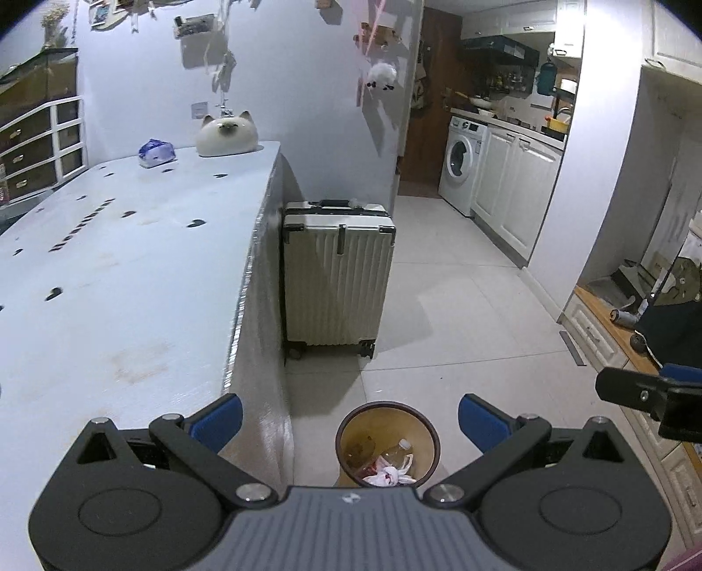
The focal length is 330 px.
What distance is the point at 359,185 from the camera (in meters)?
1.08

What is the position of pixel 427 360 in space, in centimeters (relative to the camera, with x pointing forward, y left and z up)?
(130.2, -31.4, -16.0)

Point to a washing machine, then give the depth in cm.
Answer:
(461, 163), 249.6 cm

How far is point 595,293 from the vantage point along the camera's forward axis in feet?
4.50

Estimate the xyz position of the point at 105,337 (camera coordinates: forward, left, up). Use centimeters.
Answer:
(23.5, 22.0, -1.4)

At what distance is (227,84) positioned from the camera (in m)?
0.78

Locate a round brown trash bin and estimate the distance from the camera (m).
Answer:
(351, 428), 0.805 m

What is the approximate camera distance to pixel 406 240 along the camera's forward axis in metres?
2.14

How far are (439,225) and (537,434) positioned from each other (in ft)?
8.35

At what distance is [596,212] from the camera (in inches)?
47.93

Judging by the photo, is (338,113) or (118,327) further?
(338,113)

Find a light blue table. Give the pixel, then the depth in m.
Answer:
(132, 264), 0.330 m

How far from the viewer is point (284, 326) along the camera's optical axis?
3.895 feet

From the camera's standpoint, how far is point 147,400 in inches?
7.69

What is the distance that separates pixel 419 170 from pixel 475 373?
2.50 m

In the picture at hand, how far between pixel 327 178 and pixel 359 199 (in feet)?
0.46

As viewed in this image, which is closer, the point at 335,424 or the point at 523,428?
the point at 523,428

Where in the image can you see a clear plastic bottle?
(397, 453)

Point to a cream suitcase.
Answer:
(336, 272)

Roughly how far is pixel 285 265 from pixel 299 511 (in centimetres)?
97.9

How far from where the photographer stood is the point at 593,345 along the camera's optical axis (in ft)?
4.30

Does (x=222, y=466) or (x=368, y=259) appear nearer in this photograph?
(x=222, y=466)
